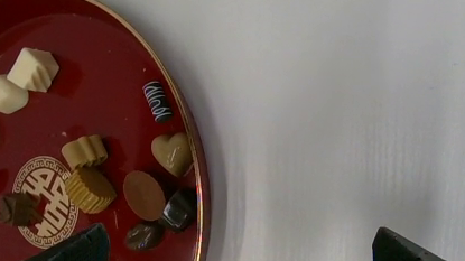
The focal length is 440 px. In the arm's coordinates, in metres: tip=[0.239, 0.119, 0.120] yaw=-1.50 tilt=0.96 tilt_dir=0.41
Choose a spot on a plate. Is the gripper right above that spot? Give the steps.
Plate: pixel (180, 117)
Where the gripper would land: (324, 217)
Offset right in the picture ≈ -0.089 m
Offset up in the picture ≈ 0.060 m
Picture right, in the arm's axes = (cos(yaw), sin(yaw)) = (cos(-1.50), sin(-1.50)) = (0.071, -0.997)
Picture up, in the arm's axes = (-sin(yaw), cos(yaw)) = (0.997, 0.071)
Move = offset right × picture right + offset up × picture up = -0.089 × (0.071, -0.997) + 0.060 × (0.997, 0.071) = (0.054, 0.093) m
Target = tip + move = (0.239, 0.119) + (0.054, 0.093) = (0.293, 0.212) m
Length of the move = √(0.054² + 0.093²) = 0.108 m
Lined up (within 0.02 m)? 0.108 ≥ 0.02, so no
